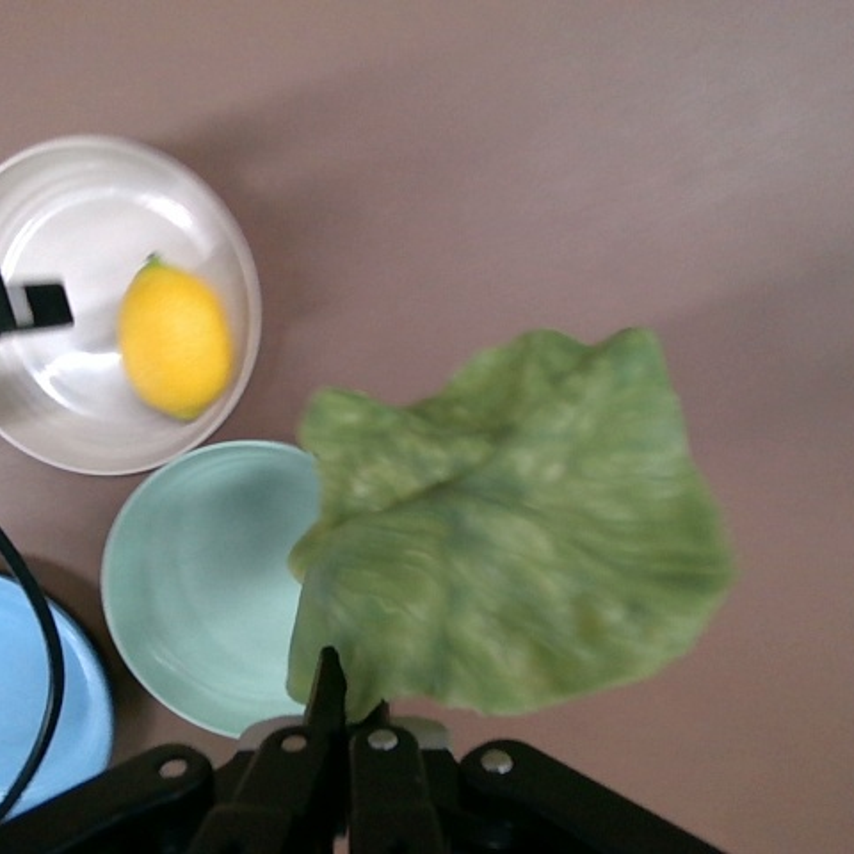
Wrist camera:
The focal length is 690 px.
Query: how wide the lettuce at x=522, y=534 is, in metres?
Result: Around 0.091 m
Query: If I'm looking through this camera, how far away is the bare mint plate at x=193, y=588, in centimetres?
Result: Around 44.3 cm
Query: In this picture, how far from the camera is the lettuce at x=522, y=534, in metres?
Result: Around 0.148 m
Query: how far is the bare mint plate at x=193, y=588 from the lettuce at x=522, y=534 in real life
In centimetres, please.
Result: Around 34.5 cm
